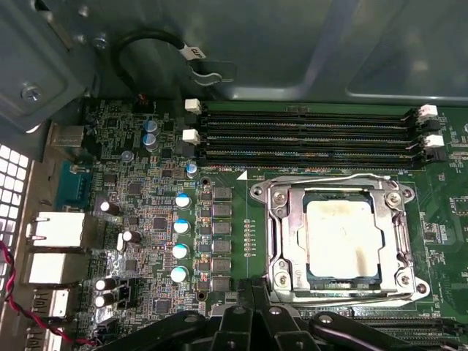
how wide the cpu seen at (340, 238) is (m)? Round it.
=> 0.04 m
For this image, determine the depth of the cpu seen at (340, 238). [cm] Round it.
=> 17 cm
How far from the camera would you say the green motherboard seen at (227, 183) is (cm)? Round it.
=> 18 cm
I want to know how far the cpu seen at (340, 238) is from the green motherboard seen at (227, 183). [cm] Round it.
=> 7 cm
